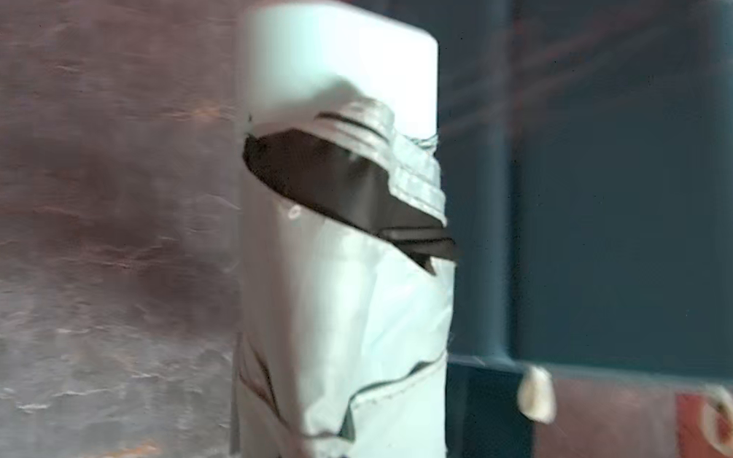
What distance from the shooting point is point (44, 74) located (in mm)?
215

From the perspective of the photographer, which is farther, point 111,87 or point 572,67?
point 111,87

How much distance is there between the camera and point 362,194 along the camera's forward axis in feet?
0.268

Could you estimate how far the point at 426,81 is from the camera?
0.101 metres

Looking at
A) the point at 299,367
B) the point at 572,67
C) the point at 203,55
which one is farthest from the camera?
the point at 203,55

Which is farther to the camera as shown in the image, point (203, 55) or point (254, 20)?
point (203, 55)

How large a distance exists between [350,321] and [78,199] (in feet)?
0.644

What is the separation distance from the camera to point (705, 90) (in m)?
0.155

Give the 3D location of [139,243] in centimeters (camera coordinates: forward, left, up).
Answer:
(23.9, 11.6, -0.7)

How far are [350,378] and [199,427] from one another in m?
0.205

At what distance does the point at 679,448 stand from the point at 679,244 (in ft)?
2.490

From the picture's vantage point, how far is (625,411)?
0.611 m

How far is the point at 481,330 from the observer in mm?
189

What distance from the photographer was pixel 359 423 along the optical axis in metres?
0.090

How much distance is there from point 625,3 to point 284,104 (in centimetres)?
14.6

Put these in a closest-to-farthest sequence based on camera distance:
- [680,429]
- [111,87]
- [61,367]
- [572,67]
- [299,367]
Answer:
[299,367] < [572,67] < [61,367] < [111,87] < [680,429]

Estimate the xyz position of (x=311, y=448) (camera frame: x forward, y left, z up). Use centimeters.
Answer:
(7.9, 0.9, -3.3)

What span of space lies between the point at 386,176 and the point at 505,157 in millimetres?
124

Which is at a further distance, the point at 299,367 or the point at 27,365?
the point at 27,365

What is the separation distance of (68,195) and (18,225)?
0.081ft

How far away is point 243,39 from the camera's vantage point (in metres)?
0.089

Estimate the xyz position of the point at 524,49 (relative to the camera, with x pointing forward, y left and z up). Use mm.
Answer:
(203, -62, 67)

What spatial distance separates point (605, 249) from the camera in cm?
16.6
